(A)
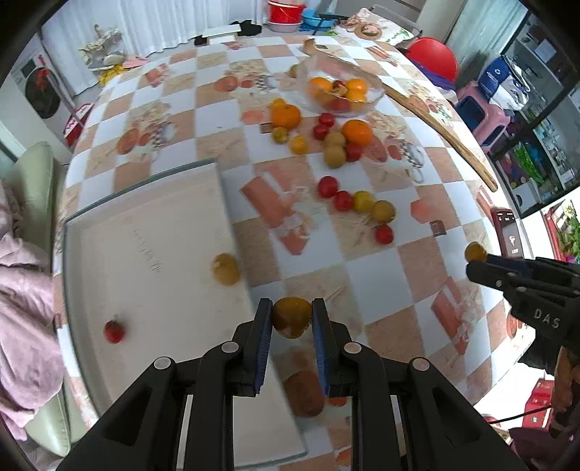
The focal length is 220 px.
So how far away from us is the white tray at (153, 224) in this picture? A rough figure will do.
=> 20 centimetres
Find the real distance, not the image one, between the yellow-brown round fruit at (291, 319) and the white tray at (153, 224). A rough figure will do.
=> 18 centimetres
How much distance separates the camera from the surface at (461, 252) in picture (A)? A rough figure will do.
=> 24 centimetres
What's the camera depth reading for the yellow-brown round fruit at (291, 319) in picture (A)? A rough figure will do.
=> 11 centimetres
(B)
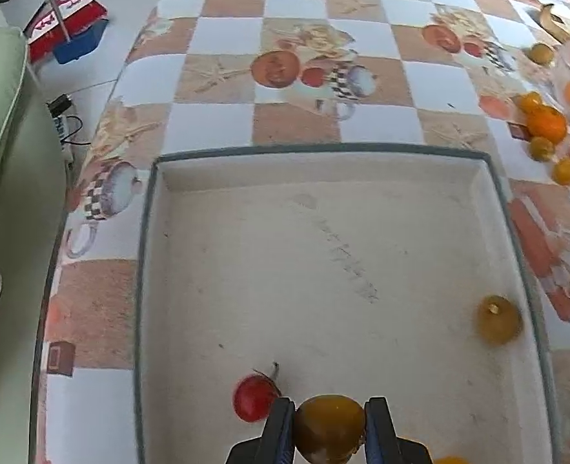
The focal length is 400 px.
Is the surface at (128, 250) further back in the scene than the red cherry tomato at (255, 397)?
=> Yes
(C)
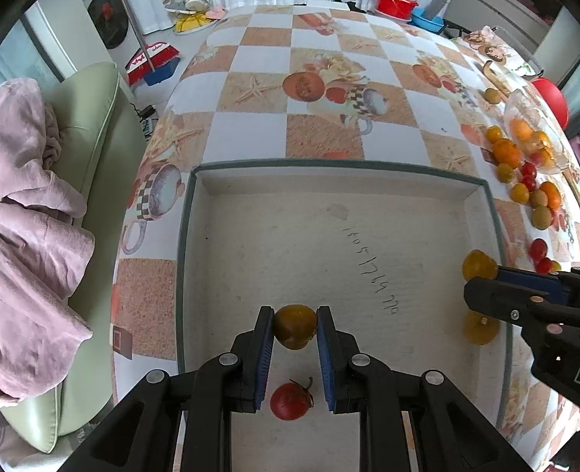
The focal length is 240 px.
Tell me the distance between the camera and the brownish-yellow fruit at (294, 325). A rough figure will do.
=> 11 centimetres
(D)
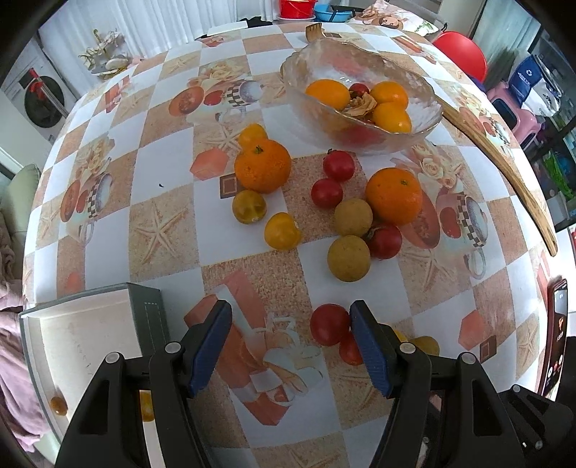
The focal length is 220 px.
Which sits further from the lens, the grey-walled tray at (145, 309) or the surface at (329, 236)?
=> The surface at (329, 236)
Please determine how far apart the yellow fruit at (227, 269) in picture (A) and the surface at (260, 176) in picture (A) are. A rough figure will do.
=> 11 centimetres
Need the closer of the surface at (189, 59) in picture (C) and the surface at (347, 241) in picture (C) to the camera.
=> The surface at (347, 241) in picture (C)
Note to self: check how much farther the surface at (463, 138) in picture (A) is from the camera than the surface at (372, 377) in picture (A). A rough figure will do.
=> 24 centimetres
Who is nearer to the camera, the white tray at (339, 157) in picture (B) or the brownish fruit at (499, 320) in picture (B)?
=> The brownish fruit
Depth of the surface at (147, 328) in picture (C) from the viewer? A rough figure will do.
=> 13 centimetres
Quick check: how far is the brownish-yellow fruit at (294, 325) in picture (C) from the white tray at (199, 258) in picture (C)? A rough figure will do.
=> 7 centimetres
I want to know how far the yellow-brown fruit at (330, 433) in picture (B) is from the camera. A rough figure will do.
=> 10 centimetres
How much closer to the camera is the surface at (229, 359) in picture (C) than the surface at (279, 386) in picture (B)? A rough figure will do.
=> 12 centimetres
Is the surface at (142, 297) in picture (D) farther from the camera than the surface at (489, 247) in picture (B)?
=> No
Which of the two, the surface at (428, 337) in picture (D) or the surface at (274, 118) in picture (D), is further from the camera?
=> The surface at (274, 118) in picture (D)
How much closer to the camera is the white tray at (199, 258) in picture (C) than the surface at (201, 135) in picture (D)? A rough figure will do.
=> 3 centimetres
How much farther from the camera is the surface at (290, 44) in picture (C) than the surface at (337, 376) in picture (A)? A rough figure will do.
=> 17 centimetres
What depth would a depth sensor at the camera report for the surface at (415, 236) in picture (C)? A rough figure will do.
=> 16 centimetres
